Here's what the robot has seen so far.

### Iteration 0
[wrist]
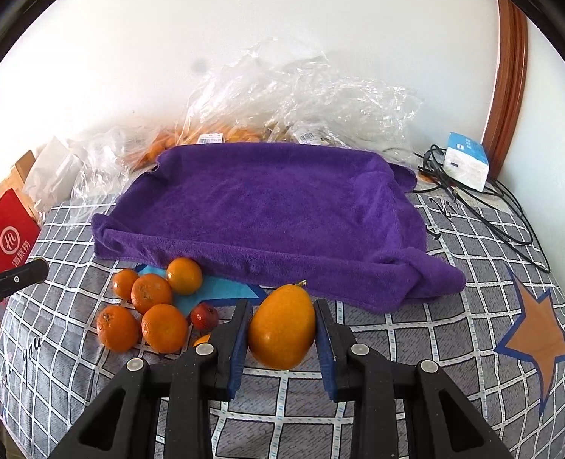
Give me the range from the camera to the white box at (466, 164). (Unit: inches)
11.7 in.

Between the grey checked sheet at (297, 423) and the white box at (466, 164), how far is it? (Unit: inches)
17.1 in.

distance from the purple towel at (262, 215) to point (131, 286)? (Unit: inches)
6.3 in.

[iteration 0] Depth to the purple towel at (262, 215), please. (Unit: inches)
10.4 in.


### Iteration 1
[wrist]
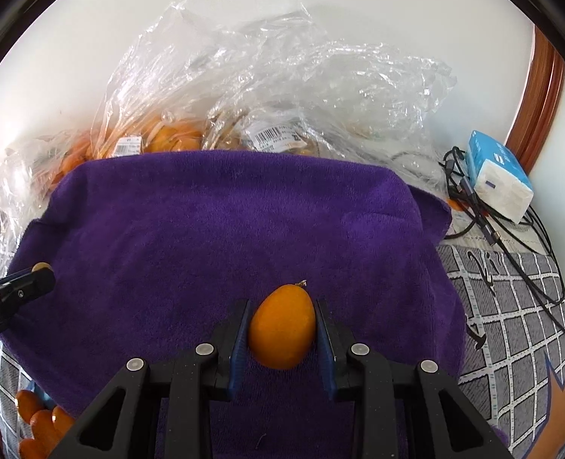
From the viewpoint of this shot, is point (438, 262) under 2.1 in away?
No.

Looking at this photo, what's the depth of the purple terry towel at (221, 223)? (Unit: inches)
6.7 in.

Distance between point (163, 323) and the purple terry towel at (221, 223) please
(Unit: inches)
3.3 in.

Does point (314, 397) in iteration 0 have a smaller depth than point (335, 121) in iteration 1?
Yes.

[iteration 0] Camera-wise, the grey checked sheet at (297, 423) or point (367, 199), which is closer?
The grey checked sheet at (297, 423).


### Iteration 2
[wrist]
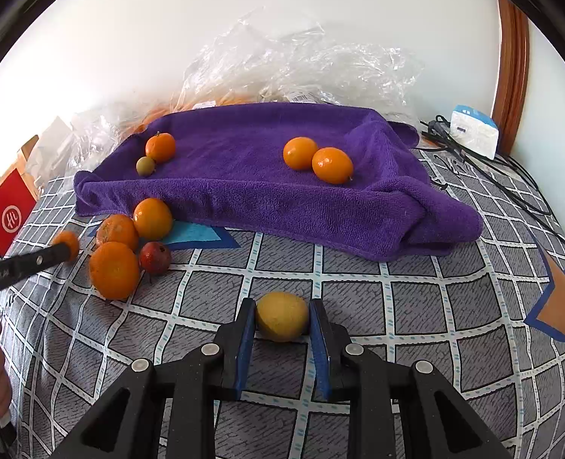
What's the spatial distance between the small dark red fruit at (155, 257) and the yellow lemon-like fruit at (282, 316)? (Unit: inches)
3.7 in.

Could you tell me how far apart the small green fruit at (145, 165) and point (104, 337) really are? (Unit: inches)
7.7 in.

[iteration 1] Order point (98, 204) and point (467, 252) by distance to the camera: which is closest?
Point (467, 252).

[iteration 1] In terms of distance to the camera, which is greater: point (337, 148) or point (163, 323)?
Point (337, 148).

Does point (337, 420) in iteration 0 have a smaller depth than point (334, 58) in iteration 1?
Yes.

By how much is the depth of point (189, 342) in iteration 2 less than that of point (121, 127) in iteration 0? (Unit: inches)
10.0 in.

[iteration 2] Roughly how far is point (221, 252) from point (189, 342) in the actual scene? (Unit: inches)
2.6 in.

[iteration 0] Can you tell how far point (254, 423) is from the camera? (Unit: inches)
4.6 in.

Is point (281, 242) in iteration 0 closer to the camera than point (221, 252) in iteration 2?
No.

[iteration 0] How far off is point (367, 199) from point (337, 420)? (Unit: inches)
9.2 in.

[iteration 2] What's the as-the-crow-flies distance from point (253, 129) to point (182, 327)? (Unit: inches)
10.6 in.

